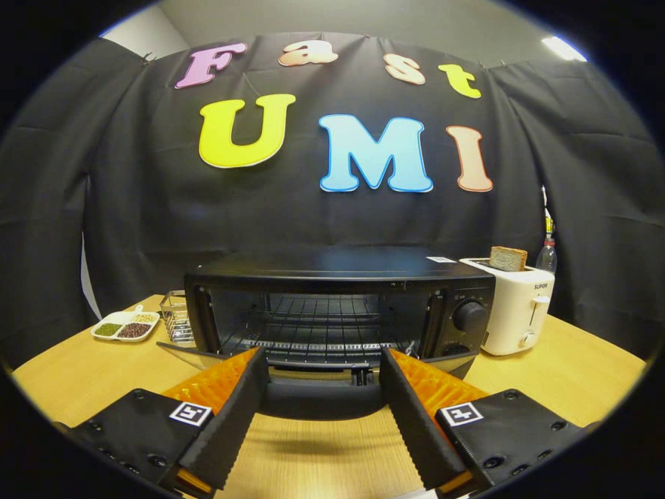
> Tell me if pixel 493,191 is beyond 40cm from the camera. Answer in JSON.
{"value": true}
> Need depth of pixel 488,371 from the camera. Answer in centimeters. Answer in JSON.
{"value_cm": 27.1}
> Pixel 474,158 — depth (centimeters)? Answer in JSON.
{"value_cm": 73.1}
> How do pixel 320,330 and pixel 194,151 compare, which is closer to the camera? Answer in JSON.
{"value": "pixel 320,330"}
